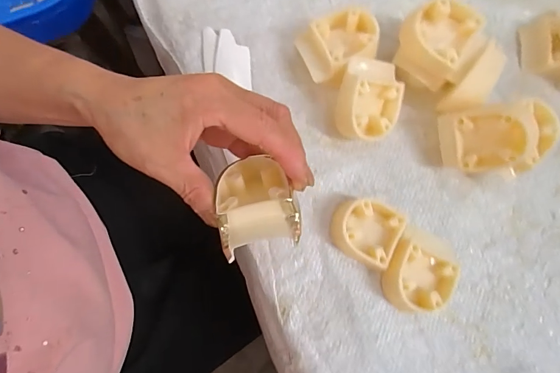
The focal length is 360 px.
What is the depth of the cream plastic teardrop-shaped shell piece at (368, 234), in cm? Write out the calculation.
Edges: (333, 214), (396, 245)
Physical size ≈ 5.6 cm
Apparent size = √((396 − 333)² + (245 − 214)²) = 70 px
Depth = focal length × physical size ÷ apparent size = 360 × 5.6 ÷ 70 = 28.8 cm
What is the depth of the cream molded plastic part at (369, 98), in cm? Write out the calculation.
Edges: (368, 58), (368, 140)
Physical size ≈ 6.6 cm
Apparent size = 140 − 58 = 82 px
Depth = focal length × physical size ÷ apparent size = 360 × 6.6 ÷ 82 = 29.0 cm
